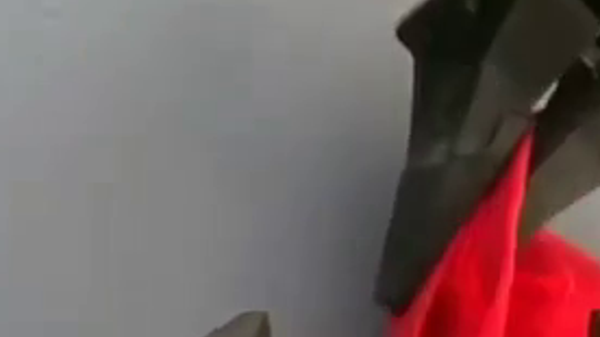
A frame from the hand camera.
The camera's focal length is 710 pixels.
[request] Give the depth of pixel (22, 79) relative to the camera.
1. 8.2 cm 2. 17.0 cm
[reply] 2
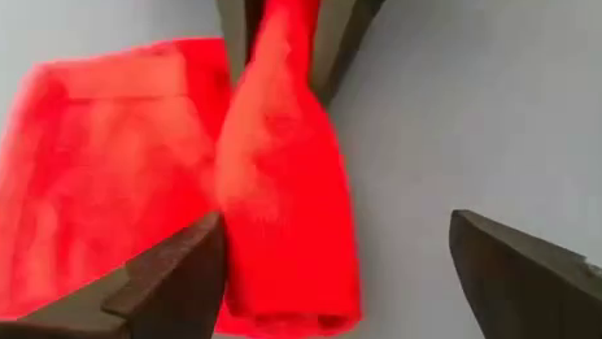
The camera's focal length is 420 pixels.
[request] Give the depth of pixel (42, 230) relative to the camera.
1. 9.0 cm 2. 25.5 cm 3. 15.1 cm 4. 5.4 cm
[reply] 3
